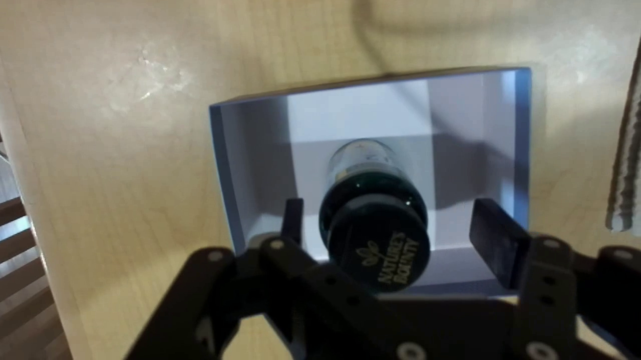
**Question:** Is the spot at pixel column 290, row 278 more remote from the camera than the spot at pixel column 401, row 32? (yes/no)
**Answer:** no

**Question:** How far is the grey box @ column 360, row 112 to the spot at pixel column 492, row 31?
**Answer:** 89 mm

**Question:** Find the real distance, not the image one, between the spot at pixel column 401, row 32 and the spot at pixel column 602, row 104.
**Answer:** 131 mm

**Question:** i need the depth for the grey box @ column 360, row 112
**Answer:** 231 mm

